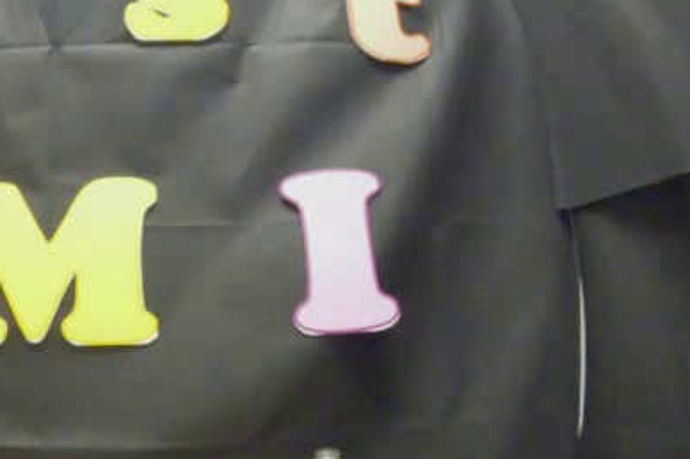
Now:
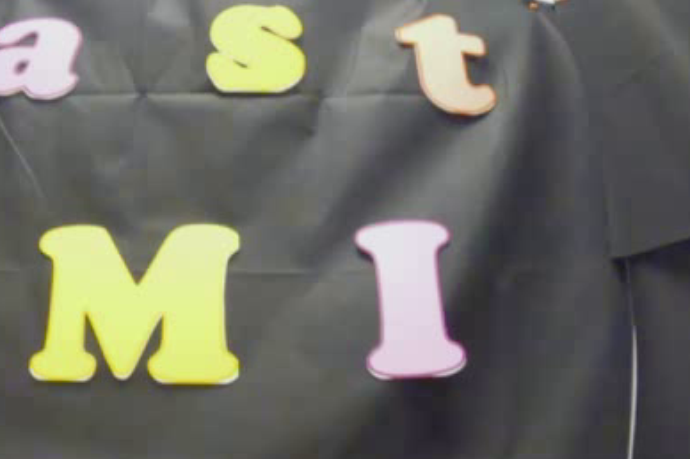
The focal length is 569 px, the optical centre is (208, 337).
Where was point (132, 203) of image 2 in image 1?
[43, 158]
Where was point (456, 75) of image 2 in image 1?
[389, 24]
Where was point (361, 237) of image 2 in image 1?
[286, 187]
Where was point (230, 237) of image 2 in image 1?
[146, 190]
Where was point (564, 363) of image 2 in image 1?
[508, 319]
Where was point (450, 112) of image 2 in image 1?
[383, 61]
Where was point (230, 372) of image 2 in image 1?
[148, 332]
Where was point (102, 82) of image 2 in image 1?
[14, 36]
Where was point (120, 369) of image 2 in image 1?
[32, 332]
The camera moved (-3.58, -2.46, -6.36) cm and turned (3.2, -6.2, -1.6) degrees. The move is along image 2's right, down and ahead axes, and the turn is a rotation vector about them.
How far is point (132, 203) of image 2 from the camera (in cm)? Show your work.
Match in image 1: (43, 158)
Lens distortion: too large to triangulate
Depth by eye ≈ 100.8 cm
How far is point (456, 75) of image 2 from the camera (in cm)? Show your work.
Match in image 1: (389, 24)
Lens distortion: too large to triangulate
Depth by eye ≈ 101.4 cm
